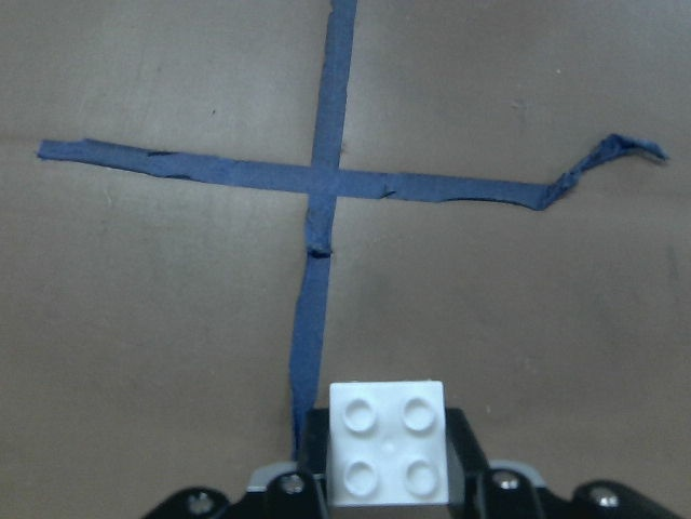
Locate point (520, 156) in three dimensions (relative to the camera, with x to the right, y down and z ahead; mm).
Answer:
(61, -36, 182)

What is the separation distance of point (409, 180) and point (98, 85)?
12.3cm

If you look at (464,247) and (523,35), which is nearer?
(464,247)

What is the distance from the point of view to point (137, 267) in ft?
0.56

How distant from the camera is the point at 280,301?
0.17 metres

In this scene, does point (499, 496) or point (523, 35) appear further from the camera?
point (523, 35)

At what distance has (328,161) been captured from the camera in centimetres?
18.1

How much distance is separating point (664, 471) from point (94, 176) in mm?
215

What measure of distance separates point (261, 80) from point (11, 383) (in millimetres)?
136

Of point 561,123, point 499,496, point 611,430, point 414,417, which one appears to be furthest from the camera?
point 561,123

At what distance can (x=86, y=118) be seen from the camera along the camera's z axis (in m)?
0.18

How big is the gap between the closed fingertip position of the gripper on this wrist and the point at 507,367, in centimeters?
4.7

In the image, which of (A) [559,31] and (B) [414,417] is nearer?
(B) [414,417]

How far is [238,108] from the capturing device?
0.19 m

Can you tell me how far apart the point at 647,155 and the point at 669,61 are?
4.2 centimetres

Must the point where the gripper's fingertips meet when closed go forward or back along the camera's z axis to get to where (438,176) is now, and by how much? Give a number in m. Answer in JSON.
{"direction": "forward", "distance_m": 0.020}

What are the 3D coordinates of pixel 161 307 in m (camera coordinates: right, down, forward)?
(-0.064, 0.017, 0.168)

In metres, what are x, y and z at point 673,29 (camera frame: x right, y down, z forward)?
(0.126, -0.089, 0.194)

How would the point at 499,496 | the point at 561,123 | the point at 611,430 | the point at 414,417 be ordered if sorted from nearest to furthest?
1. the point at 499,496
2. the point at 414,417
3. the point at 611,430
4. the point at 561,123

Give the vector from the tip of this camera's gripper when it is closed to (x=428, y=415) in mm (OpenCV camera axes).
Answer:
(10, -17, -25)

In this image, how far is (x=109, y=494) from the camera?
0.15m

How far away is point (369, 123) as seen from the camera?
0.18 meters

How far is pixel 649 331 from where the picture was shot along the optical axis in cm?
16.6

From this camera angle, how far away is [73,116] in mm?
186

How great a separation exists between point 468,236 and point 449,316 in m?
0.03

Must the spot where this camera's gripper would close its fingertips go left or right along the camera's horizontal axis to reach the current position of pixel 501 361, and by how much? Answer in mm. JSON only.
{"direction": "right", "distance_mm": 38}

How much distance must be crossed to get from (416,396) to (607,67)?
14.7 cm
